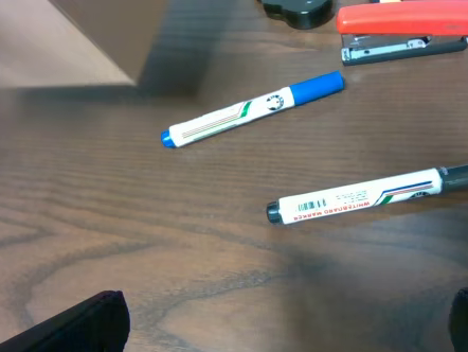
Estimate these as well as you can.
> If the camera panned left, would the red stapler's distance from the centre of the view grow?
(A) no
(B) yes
B
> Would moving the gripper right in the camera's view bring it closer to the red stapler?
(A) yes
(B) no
A
